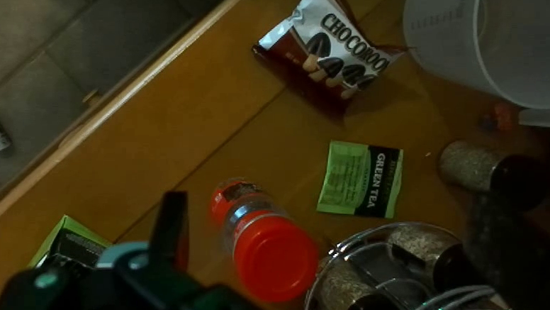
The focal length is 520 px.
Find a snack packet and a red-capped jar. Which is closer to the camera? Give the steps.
Snack packet: at (317, 52), depth ≈ 41.9 cm
Red-capped jar: at (271, 245), depth ≈ 33.2 cm
Compare the depths: 33.2 < 41.9
Closer to the camera: red-capped jar
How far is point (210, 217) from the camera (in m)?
0.456
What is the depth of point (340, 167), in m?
0.470
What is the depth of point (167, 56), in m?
0.429
